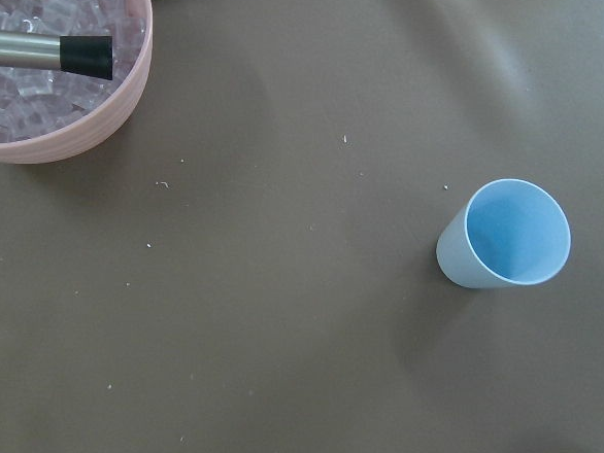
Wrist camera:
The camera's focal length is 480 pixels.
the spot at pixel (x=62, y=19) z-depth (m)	0.372
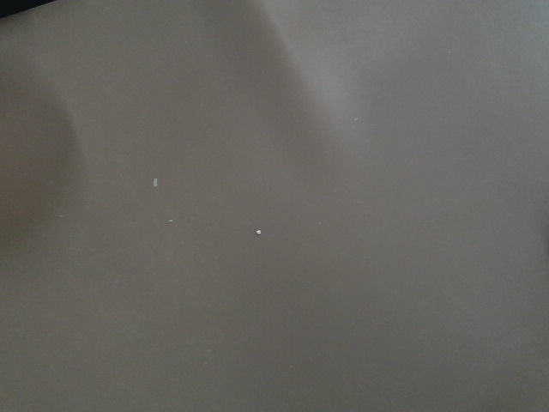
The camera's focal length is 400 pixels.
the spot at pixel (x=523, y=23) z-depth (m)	0.384
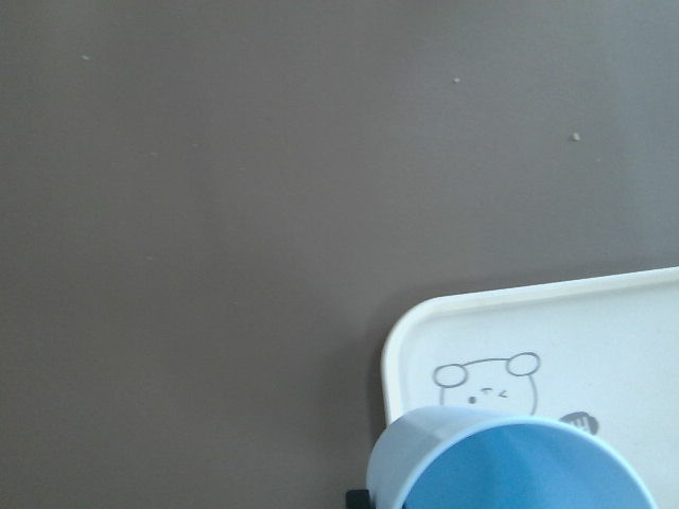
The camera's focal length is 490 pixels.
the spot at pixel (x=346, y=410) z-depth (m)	0.251
